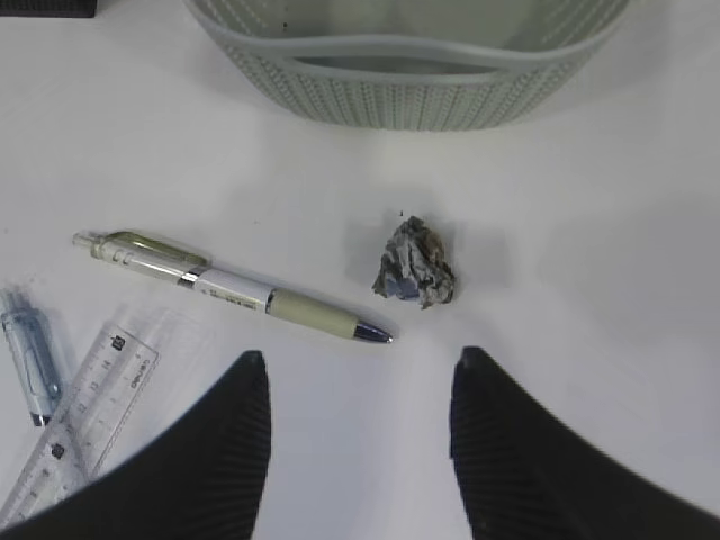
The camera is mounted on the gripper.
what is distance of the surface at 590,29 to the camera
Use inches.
Around 7.1 in.

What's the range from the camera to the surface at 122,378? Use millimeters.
I'd estimate 240 mm.

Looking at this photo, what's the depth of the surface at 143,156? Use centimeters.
It's about 26.1 cm away.

